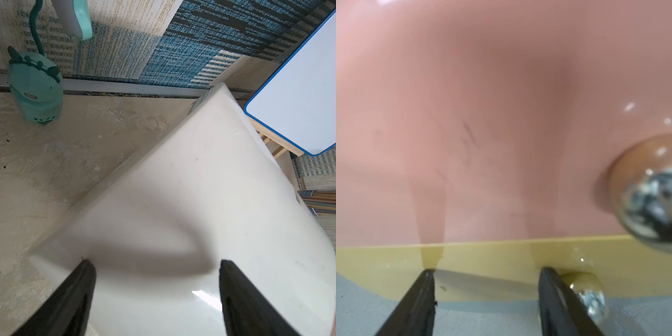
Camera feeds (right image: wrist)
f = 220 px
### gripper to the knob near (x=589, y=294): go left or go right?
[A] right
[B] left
[A] right

